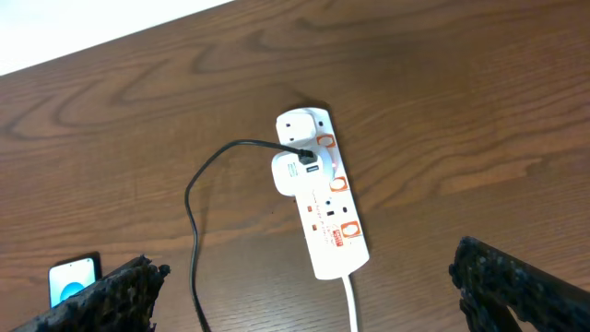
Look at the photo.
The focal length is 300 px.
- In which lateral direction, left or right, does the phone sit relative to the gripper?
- Left
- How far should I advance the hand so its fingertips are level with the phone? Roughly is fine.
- ~24 cm
